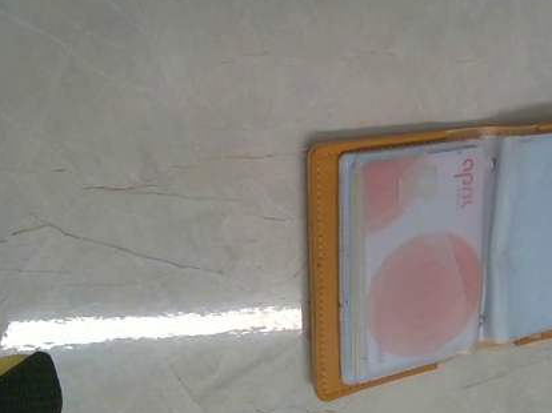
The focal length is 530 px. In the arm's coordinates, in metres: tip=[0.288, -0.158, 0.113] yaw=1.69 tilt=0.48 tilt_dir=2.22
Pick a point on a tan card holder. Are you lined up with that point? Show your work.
Tan card holder: pixel (328, 264)
Going straight down, the gripper lands at: (195, 233)
Offset right in the picture ≈ 0.046 m
Offset up in the picture ≈ -0.017 m
Picture right, in the arm's axes = (cos(yaw), sin(yaw)) = (cos(1.69), sin(1.69)) = (-0.119, 0.993)
Picture up, in the arm's axes = (-sin(yaw), cos(yaw)) = (-0.993, -0.119)
Move = offset right × picture right + offset up × picture up = 0.046 × (-0.119, 0.993) + (-0.017) × (-0.993, -0.119) = (0.011, 0.048) m
Goal = tip + move = (0.288, -0.158) + (0.011, 0.048) = (0.299, -0.110) m
Distance to move = √(0.011² + 0.048²) = 0.049 m
Lined up (within 0.02 m)? 0.049 ≥ 0.02, so no
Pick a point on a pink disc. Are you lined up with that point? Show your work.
Pink disc: pixel (418, 264)
Going straight down, the gripper lands at: (195, 233)
Offset right in the picture ≈ 0.083 m
Offset up in the picture ≈ -0.021 m
Picture right, in the arm's axes = (cos(yaw), sin(yaw)) = (cos(1.69), sin(1.69)) = (-0.119, 0.993)
Picture up, in the arm's axes = (-sin(yaw), cos(yaw)) = (-0.993, -0.119)
Move = offset right × picture right + offset up × picture up = 0.083 × (-0.119, 0.993) + (-0.021) × (-0.993, -0.119) = (0.011, 0.085) m
Goal = tip + move = (0.288, -0.158) + (0.011, 0.085) = (0.299, -0.073) m
Distance to move = √(0.011² + 0.085²) = 0.086 m
Lined up (within 0.02 m)? 0.086 ≥ 0.02, so no
